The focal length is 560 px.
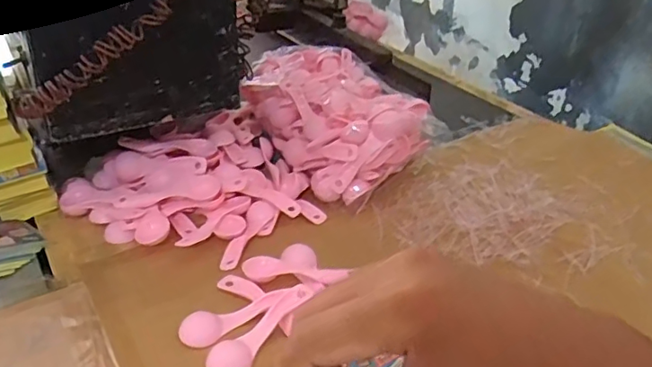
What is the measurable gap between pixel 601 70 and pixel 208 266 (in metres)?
1.092

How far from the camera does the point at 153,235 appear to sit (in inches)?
22.35

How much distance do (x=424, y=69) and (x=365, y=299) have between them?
2.932 ft

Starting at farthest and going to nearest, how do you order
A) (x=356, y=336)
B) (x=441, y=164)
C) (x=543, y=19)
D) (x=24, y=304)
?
(x=543, y=19) → (x=441, y=164) → (x=24, y=304) → (x=356, y=336)

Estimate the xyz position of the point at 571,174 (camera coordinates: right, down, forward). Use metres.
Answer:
(0.320, -0.012, 0.727)

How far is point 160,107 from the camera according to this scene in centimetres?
58.4

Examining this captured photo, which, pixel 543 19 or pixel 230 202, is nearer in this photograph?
pixel 230 202

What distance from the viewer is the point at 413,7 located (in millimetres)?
1737

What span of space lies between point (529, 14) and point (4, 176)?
1.243m

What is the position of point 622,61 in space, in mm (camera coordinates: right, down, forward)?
(651, -267, 1222)

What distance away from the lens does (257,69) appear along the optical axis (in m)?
0.790

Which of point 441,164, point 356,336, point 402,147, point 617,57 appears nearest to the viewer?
point 356,336

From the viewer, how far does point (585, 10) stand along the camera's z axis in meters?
1.251

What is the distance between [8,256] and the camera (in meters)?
0.550

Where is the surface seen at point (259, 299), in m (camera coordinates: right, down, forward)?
(-0.060, 0.105, 0.507)

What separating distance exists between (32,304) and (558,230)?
1.776 ft

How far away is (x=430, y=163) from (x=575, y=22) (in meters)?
0.767

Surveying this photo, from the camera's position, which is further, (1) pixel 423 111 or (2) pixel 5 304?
(1) pixel 423 111

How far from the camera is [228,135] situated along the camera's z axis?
2.368ft

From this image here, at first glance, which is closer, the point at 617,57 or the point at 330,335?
the point at 330,335

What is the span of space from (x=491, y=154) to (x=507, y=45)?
2.724ft

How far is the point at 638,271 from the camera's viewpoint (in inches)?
22.37

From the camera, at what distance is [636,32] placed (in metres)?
1.177
